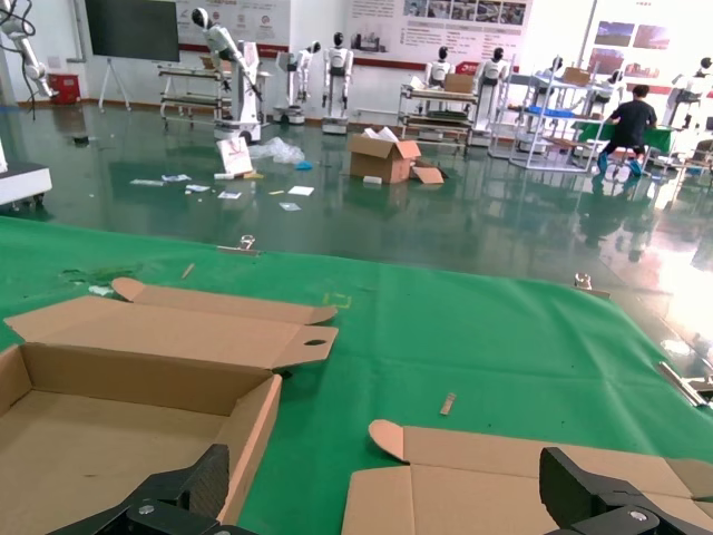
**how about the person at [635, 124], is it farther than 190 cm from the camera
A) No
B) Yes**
B

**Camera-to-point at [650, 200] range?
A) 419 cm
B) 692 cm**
A

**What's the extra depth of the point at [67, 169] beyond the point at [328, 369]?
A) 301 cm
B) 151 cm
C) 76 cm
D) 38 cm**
A

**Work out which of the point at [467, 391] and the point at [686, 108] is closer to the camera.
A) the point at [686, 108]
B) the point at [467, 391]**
B

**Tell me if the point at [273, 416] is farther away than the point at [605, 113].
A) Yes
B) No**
B

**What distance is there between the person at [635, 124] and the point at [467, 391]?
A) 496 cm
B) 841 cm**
A

